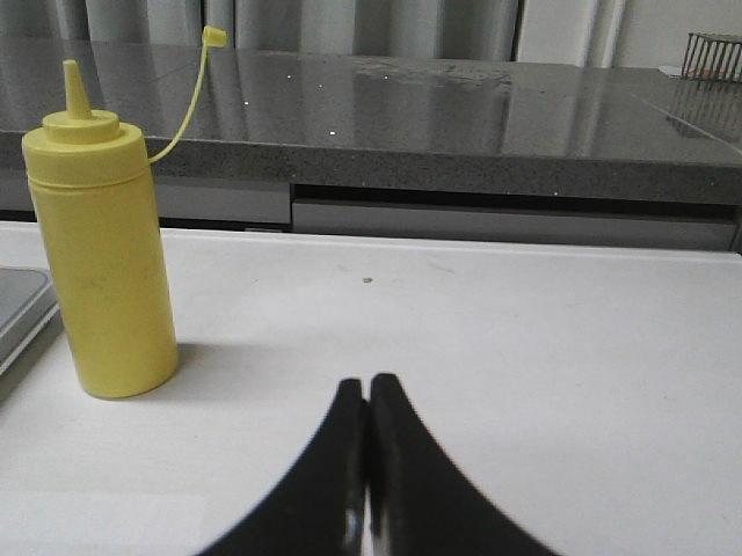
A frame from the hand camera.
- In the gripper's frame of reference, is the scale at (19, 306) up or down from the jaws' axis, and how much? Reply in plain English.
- For the arm to point straight at the scale at (19, 306), its up/down shift in the gripper's frame is 91 mm down.
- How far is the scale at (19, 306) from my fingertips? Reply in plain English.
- The distance separating the scale at (19, 306) from the fingertips is 359 mm.
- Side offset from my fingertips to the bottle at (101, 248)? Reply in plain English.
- To line the gripper up with the bottle at (101, 248), it needs to move 148 mm left.
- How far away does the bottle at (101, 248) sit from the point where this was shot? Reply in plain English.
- The distance between the lens and the bottle at (101, 248) is 309 mm.
